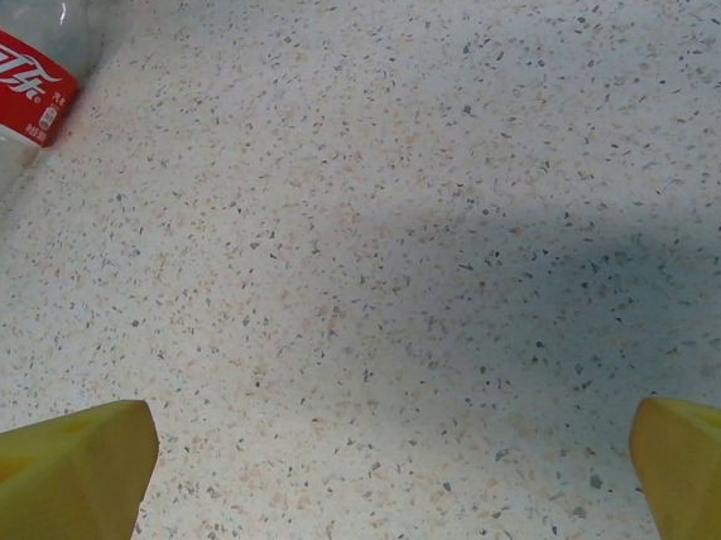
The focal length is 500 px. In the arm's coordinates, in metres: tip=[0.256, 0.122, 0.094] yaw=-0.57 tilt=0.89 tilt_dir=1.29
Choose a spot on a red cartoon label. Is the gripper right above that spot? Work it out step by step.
Red cartoon label: pixel (27, 91)
Going straight down, the gripper lands at: (475, 431)
Offset right in the picture ≈ -0.226 m
Offset up in the picture ≈ 0.177 m
Picture right, in the arm's axes = (cos(yaw), sin(yaw)) = (cos(-0.57), sin(-0.57)) = (0.842, -0.540)
Picture up, in the arm's axes = (-sin(yaw), cos(yaw)) = (0.540, 0.842)
Move = offset right · picture right + offset up · picture up = -0.226 · (0.842, -0.540) + 0.177 · (0.540, 0.842) = (-0.095, 0.271) m
Target = tip + move = (0.256, 0.122) + (-0.095, 0.271) = (0.161, 0.393) m
Distance to move = √((-0.095)² + 0.271²) = 0.287 m
Lined up (within 0.02 m)? 0.287 ≥ 0.02, so no
